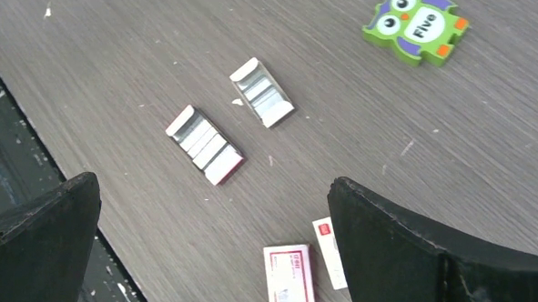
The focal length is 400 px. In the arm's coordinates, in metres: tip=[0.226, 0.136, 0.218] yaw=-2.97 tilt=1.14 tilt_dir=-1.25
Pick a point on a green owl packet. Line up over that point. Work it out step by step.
Green owl packet: pixel (414, 25)
Where the gripper would land: (290, 212)
Gap right in the picture ≈ 0.111 m
Gap up in the picture ≈ 0.143 m
Picture right, in the arm's axes = (cos(yaw), sin(yaw)) = (cos(-2.97), sin(-2.97)) = (-0.985, -0.171)
Picture up, in the arm's axes = (-sin(yaw), cos(yaw)) = (0.171, -0.985)
Move = gap right × picture right + gap up × picture up = 0.111 × (-0.985, -0.171) + 0.143 × (0.171, -0.985) = (-0.085, -0.160) m
Goal = tip + move = (0.226, 0.136) + (-0.085, -0.160) = (0.141, -0.024) m
Length of the move = √((-0.085)² + (-0.160)²) = 0.181 m
Lined up before moving (within 0.02 m)? 0.181 ≥ 0.02, so no
